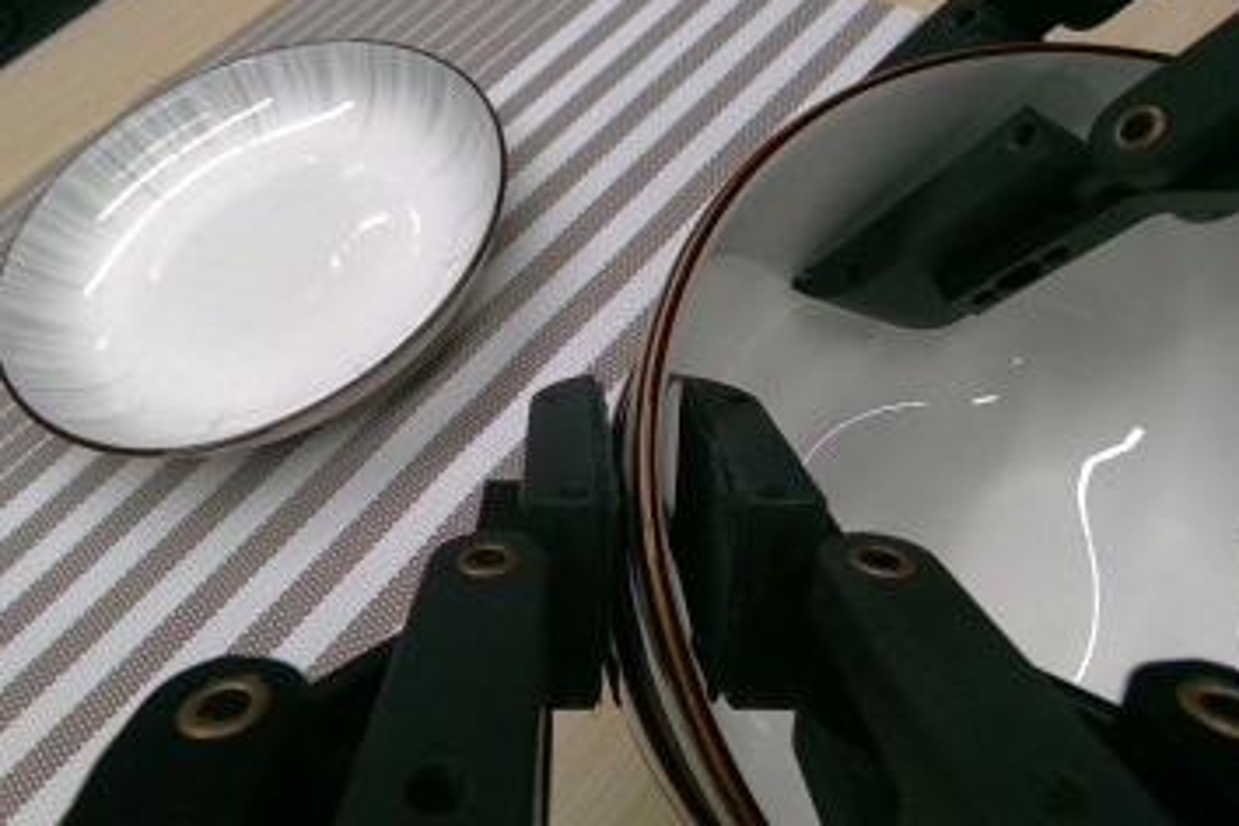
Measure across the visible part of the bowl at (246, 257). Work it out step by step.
Actual size ≈ 17.7 cm
Edge pixels: (2, 376), (499, 128)
Apparent size = √((499 − 2)² + (376 − 128)²) = 555 px
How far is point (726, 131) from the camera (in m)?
0.28
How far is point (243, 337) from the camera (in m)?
0.26
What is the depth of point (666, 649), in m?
0.07
